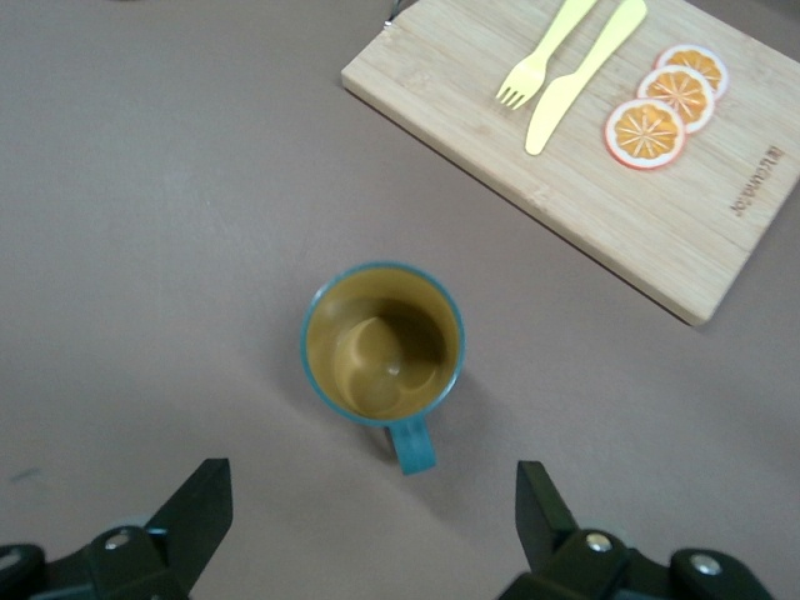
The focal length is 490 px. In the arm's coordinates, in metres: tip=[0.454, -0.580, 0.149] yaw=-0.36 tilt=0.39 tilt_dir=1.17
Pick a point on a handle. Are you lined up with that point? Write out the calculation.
Handle: at (409, 434)
Spot straight below the gripper: (385, 472)
Offset right in the image ≈ 0.013 m
Offset up in the image ≈ 0.021 m
Image right, in the arm's axes = (cos(yaw), sin(yaw)) = (cos(-0.36), sin(-0.36)) = (0.936, -0.352)
Image up, in the arm's axes = (-sin(yaw), cos(yaw)) = (0.352, 0.936)
Move = offset right · image right + offset up · image up = 0.013 · (0.936, -0.352) + 0.021 · (0.352, 0.936) = (0.020, 0.015) m
Target = tip + move = (0.454, -0.580) + (0.020, 0.015) = (0.474, -0.565) m
Length of the move = √(0.020² + 0.015²) = 0.025 m
Lined up (within 0.02 m)? 0.025 ≥ 0.02, so no
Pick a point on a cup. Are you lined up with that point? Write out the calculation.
Cup: at (381, 344)
Spot straight below the gripper: (385, 472)
Offset right in the image ≈ -0.002 m
Offset up in the image ≈ 0.085 m
Image right, in the arm's axes = (cos(yaw), sin(yaw)) = (cos(-0.36), sin(-0.36)) = (0.936, -0.352)
Image up, in the arm's axes = (-sin(yaw), cos(yaw)) = (0.352, 0.936)
Move = offset right · image right + offset up · image up = -0.002 · (0.936, -0.352) + 0.085 · (0.352, 0.936) = (0.028, 0.080) m
Target = tip + move = (0.454, -0.580) + (0.028, 0.080) = (0.482, -0.500) m
Length of the move = √(0.028² + 0.080²) = 0.085 m
Lined up (within 0.02 m)? 0.085 ≥ 0.02, so no
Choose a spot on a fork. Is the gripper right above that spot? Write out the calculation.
Fork: at (523, 81)
Spot straight below the gripper: (385, 472)
Offset right in the image ≈ 0.108 m
Offset up in the image ≈ 0.285 m
Image right, in the arm's axes = (cos(yaw), sin(yaw)) = (cos(-0.36), sin(-0.36)) = (0.936, -0.352)
Image up, in the arm's axes = (-sin(yaw), cos(yaw)) = (0.352, 0.936)
Move = offset right · image right + offset up · image up = 0.108 · (0.936, -0.352) + 0.285 · (0.352, 0.936) = (0.201, 0.229) m
Target = tip + move = (0.454, -0.580) + (0.201, 0.229) = (0.655, -0.351) m
Length of the move = √(0.201² + 0.229²) = 0.305 m
Lined up (within 0.02 m)? 0.305 ≥ 0.02, so no
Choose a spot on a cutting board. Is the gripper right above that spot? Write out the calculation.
Cutting board: at (676, 228)
Spot straight below the gripper: (385, 472)
Offset right in the image ≈ 0.211 m
Offset up in the image ≈ 0.164 m
Image right, in the arm's axes = (cos(yaw), sin(yaw)) = (cos(-0.36), sin(-0.36)) = (0.936, -0.352)
Image up, in the arm's axes = (-sin(yaw), cos(yaw)) = (0.352, 0.936)
Move = offset right · image right + offset up · image up = 0.211 · (0.936, -0.352) + 0.164 · (0.352, 0.936) = (0.255, 0.079) m
Target = tip + move = (0.454, -0.580) + (0.255, 0.079) = (0.709, -0.501) m
Length of the move = √(0.255² + 0.079²) = 0.267 m
Lined up (within 0.02 m)? 0.267 ≥ 0.02, so no
